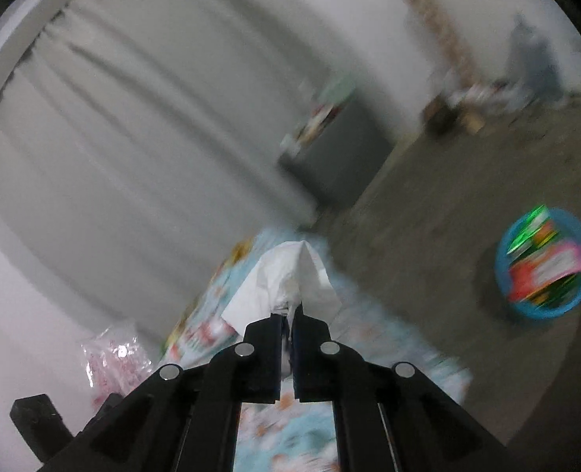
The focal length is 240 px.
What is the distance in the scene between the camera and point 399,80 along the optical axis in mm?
1112

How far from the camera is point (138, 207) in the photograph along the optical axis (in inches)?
42.72

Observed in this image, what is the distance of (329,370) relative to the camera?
0.071m

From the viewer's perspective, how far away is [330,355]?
2.93 inches

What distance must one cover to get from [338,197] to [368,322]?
1059 millimetres

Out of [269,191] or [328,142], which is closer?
[328,142]

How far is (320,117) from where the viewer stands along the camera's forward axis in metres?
1.209

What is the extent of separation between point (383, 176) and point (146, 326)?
1.684 metres

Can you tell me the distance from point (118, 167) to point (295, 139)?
971 mm

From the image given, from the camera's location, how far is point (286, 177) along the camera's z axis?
4.422 feet

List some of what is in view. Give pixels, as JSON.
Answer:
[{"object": "crumpled white tissue", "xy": [283, 282]}, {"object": "blue basin", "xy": [545, 262]}]

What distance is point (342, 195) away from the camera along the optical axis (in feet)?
4.195

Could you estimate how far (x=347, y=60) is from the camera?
1110mm

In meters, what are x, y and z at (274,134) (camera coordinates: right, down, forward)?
(-0.090, -0.605, 1.356)

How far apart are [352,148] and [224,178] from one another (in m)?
0.696

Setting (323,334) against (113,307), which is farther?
(113,307)

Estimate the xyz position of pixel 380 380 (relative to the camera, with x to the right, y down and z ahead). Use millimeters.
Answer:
(30, 48, 66)
